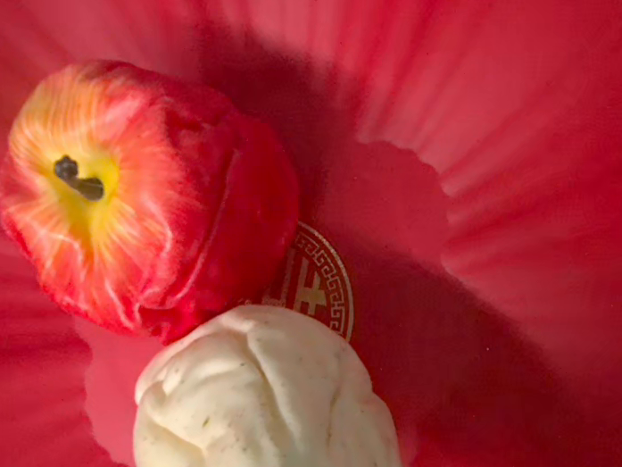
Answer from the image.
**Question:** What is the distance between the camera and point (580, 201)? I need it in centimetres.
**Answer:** Estimated at 15.5 cm.

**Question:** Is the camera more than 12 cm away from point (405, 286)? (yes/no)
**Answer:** Yes.

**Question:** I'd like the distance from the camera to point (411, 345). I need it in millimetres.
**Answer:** The camera is 183 mm from point (411, 345).

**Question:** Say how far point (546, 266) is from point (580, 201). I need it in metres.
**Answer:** Close to 0.020 m.

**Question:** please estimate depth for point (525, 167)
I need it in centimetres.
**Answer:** Roughly 16.8 cm.

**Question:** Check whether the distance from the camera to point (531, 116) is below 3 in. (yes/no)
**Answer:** No.

